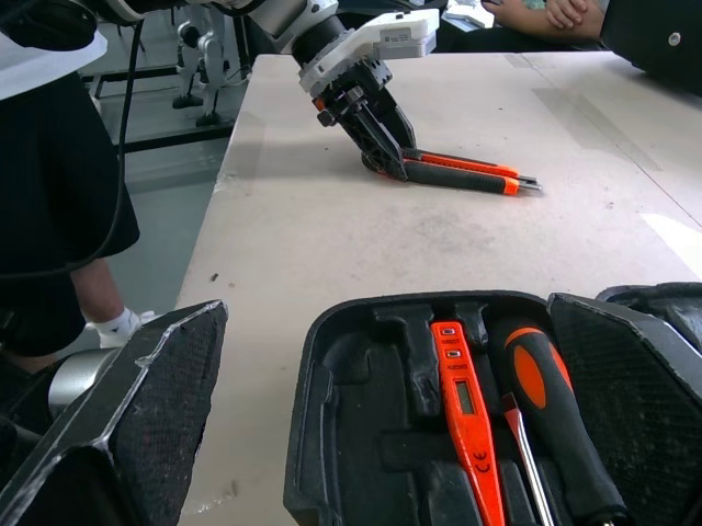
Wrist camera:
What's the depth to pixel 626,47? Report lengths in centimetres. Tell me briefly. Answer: Roughly 50.2 cm.
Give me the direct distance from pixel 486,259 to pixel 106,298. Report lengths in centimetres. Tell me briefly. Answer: Just about 94.3 cm.
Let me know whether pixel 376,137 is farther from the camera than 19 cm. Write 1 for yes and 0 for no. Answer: 1
